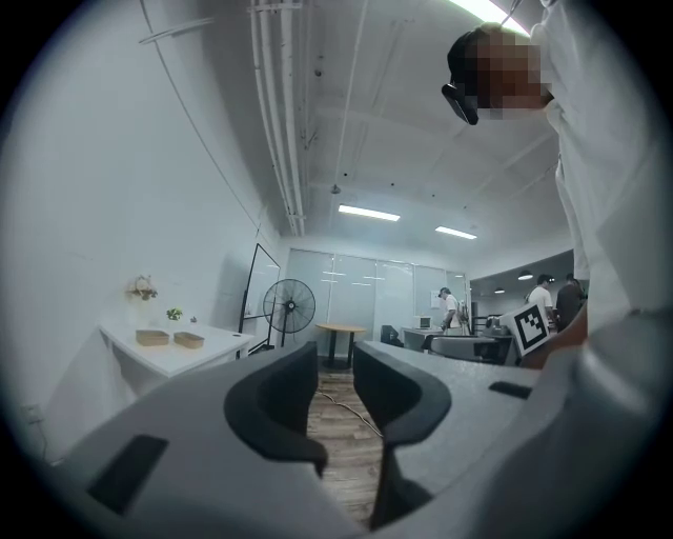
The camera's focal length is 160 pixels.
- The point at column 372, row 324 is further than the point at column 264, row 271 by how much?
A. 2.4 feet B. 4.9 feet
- B.
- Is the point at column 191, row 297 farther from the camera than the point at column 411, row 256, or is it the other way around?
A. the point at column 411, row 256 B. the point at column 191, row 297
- A.
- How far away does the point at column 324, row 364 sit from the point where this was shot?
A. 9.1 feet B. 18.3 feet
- A.
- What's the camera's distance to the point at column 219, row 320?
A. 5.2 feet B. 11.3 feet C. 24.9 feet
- A.
